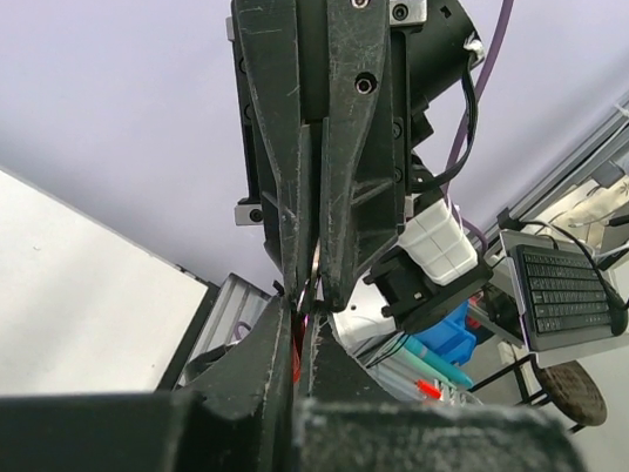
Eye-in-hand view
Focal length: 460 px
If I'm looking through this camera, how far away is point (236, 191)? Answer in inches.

29.8 inches

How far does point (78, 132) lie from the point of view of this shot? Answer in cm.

73.8 centimetres

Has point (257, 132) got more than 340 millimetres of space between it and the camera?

no

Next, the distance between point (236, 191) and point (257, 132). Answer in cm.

60.1 centimetres

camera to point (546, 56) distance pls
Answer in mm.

583 millimetres

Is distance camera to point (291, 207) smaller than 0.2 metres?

yes

